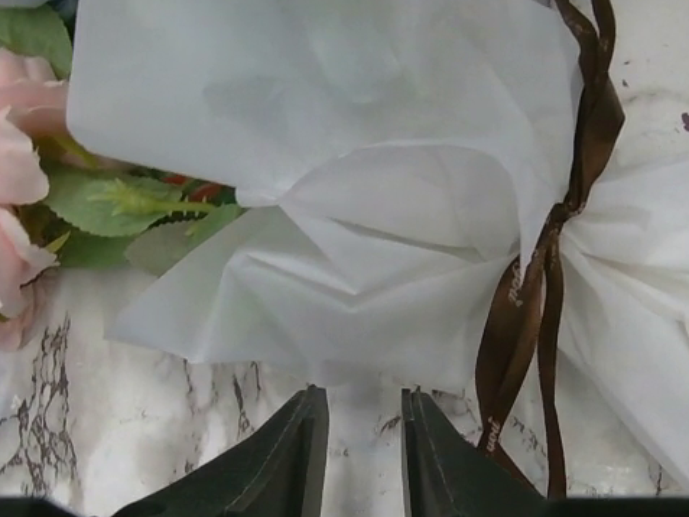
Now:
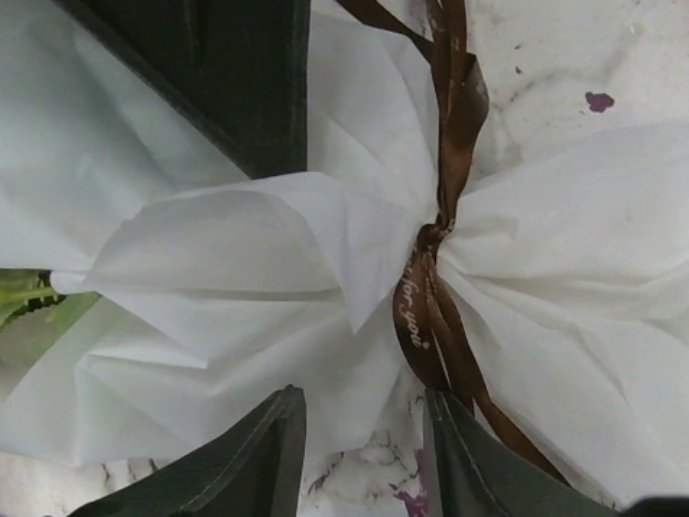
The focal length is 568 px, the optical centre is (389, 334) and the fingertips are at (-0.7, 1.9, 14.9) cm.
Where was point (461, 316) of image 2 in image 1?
[565, 293]
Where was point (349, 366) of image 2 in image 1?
[464, 318]
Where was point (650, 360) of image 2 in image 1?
out of view
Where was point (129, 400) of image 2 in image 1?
[267, 307]
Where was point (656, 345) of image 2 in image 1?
out of view
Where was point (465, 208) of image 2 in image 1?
[597, 194]
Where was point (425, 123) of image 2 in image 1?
[572, 108]
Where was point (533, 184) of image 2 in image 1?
[666, 182]
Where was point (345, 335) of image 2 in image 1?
[473, 289]
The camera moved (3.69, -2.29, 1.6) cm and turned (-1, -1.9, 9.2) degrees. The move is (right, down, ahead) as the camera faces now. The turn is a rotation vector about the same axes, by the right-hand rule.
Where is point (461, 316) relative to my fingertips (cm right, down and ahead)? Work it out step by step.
Match in image 1: (565, 293)
Lens distortion: small
With the camera's turn undone = (565, 293) rotated by (1, 1.9, -9.2) degrees = (576, 253)
Disparity in x = 576 - 461 = 115 px
Pixels from centre = 576 - 389 = 187 px
Depth = (focal length * move right - pixels from centre * move ahead) / disparity = (568 * 3.69 - 187 * 1.6) / 115 = (2095.92 - 299.2) / 115 = 1796.72 / 115 = 15.6 cm
Right of the camera = (x - centre x) * depth / focal length = (461 - 389) * 15.6 / 568 = 2.0 cm
Down from the camera = (y - centre y) * depth / focal length = (316 - 334) * 15.6 / 568 = -0.5 cm
Offset = (right, down, depth) - fingertips = (2.0, -0.5, 15.6) - (-0.7, 1.9, 14.9) = (2.7, -2.4, 0.7) cm
Between the fingers? no
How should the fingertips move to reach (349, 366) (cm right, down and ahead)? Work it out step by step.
Match in image 1: (464, 318)
Lens distortion: small
With the camera's turn undone = (464, 318) rotated by (1, 1.9, -9.2) degrees = (479, 295)
Disparity in x = 479 - 349 = 130 px
Pixels from centre = 479 - 389 = 90 px
Depth = (focal length * move right - pixels from centre * move ahead) / disparity = (568 * 3.69 - 90 * 1.6) / 130 = (2095.92 - 144) / 130 = 1951.92 / 130 = 15.0 cm
Right of the camera = (x - centre x) * depth / focal length = (349 - 389) * 15.0 / 568 = -1.1 cm
Down from the camera = (y - centre y) * depth / focal length = (366 - 334) * 15.0 / 568 = 0.8 cm
Offset = (right, down, depth) - fingertips = (-1.1, 0.8, 15.0) - (-0.7, 1.9, 14.9) = (-0.4, -1.1, 0.1) cm
Between the fingers? maybe
